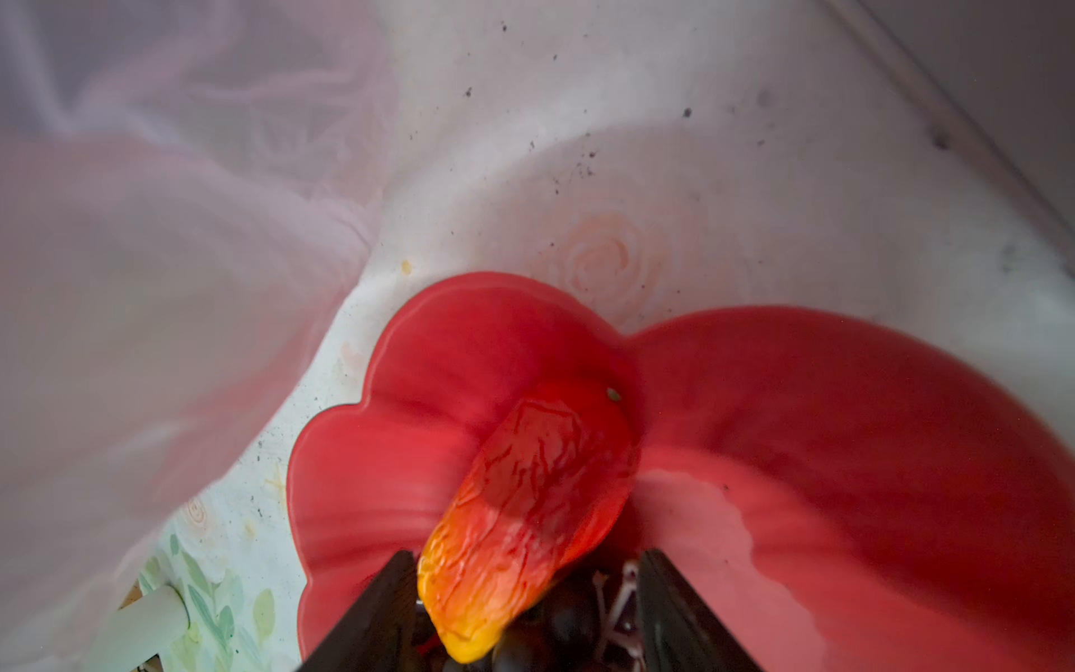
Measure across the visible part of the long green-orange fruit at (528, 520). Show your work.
True span ≈ 3.8 cm
Edges: (469, 470), (575, 560)
Span in pixels = √((575 - 469)² + (560 - 470)²) = 139 px
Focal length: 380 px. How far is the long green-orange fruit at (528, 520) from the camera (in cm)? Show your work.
Distance = focal length · true span / span in pixels = 380 · 3.8 / 139 = 10.4 cm
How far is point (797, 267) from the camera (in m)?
0.10
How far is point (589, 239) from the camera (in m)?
0.13
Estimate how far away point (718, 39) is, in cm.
10.2
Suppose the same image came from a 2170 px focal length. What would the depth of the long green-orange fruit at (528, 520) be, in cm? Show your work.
Distance = focal length · true span / span in pixels = 2170 · 3.8 / 139 = 59.3 cm
